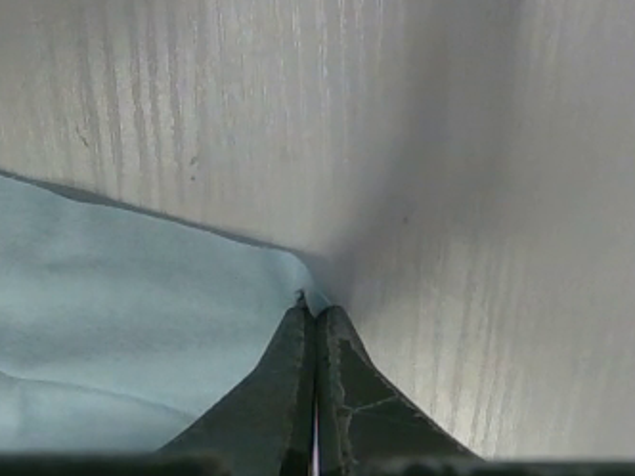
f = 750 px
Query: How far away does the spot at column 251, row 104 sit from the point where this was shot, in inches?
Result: About 5.1 inches from the camera.
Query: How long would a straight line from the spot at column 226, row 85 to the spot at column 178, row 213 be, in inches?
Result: 1.1 inches
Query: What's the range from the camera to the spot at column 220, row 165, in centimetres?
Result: Estimated at 13.6 centimetres.
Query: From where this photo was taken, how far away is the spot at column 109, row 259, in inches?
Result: It's 5.9 inches away.
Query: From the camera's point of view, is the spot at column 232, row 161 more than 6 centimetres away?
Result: Yep.
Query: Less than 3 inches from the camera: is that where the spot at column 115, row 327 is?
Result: Nope.
